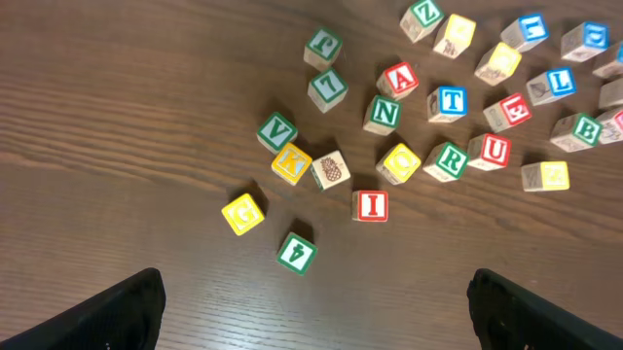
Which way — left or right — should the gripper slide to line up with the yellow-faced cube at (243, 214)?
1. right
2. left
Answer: 2
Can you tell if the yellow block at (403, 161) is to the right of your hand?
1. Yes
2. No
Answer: 1
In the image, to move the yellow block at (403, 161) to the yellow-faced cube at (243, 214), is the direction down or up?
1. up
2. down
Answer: 2
